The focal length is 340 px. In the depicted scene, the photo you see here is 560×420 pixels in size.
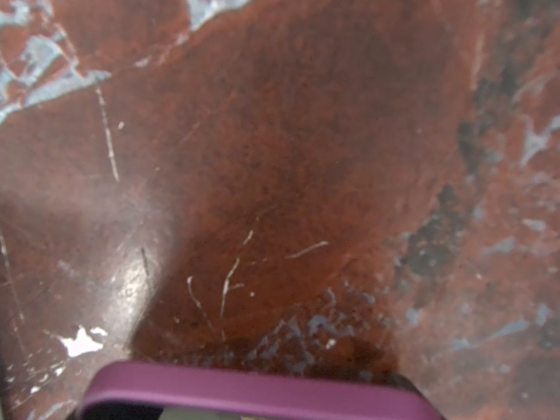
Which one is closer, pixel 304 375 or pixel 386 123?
pixel 386 123

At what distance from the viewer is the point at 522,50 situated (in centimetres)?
7.2

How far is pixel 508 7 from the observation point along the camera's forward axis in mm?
69

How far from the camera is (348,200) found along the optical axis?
0.082 m

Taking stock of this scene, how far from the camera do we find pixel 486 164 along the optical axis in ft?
0.262

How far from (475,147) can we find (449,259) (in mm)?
26

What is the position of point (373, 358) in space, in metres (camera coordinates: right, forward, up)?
(0.025, 0.097, -0.038)

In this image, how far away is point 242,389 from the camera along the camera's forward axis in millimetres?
64

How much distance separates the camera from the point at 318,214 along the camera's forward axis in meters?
0.083

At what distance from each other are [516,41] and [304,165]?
4.8cm

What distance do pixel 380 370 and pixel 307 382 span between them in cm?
4.0

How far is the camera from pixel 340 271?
0.290ft

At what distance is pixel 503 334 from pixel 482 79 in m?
0.061

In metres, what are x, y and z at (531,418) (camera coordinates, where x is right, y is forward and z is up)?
(0.070, 0.104, -0.055)

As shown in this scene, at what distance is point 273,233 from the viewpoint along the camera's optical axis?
8.5 centimetres

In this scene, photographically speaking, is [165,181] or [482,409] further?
[482,409]

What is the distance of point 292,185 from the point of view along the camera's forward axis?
81 mm

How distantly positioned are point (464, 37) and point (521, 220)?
0.137 ft

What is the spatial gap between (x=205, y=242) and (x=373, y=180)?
4.3cm

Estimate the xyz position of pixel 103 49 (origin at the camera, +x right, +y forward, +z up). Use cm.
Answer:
(-3.9, 7.0, 3.3)
